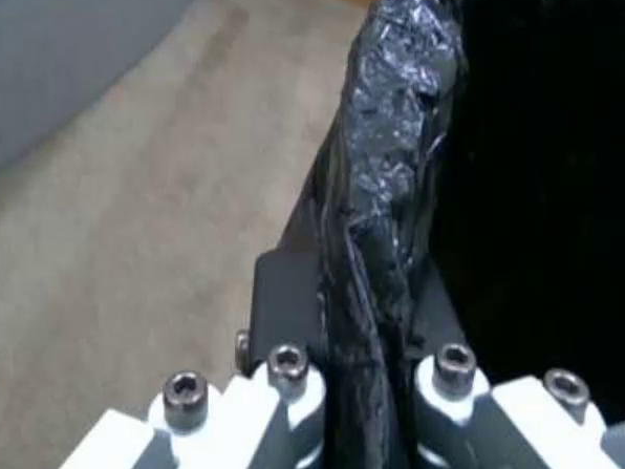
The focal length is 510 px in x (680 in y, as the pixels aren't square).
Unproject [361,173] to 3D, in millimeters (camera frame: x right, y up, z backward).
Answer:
(10, 9, -106)

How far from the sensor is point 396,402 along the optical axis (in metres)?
0.094

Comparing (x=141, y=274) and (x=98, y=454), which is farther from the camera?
(x=141, y=274)

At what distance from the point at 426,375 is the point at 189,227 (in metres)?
0.660

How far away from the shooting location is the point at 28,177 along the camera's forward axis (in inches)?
27.31

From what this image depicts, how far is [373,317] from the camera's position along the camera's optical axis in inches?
3.79

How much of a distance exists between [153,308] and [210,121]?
12.96 inches

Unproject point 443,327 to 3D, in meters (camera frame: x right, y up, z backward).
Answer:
(0.025, -0.013, -0.100)

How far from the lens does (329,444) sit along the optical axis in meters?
0.097

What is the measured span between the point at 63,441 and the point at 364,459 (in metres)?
0.508

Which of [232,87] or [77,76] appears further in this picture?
[232,87]

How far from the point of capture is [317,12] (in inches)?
47.91

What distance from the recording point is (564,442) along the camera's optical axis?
0.234 feet

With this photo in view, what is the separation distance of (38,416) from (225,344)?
0.694ft

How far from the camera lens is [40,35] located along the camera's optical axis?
675mm

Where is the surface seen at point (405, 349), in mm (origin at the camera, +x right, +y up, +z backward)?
(17, -16, -95)

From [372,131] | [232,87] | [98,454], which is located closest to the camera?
[98,454]

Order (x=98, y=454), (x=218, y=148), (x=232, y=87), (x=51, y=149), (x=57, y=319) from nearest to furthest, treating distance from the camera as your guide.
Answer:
(x=98, y=454) < (x=57, y=319) < (x=51, y=149) < (x=218, y=148) < (x=232, y=87)

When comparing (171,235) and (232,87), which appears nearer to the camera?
(171,235)

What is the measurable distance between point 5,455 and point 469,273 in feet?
1.555

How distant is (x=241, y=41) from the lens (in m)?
1.052

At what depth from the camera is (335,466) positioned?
0.315ft

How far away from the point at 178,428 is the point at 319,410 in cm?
2.4
